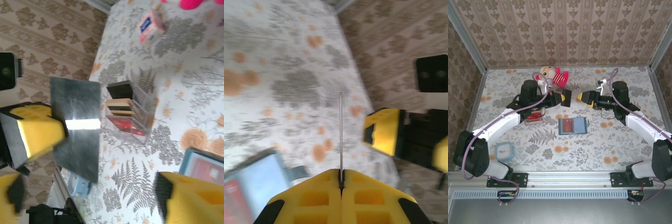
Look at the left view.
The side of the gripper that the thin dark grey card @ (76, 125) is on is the left.
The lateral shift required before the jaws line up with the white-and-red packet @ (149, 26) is 14.2 cm right.
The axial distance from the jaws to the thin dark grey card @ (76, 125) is 6.0 cm.
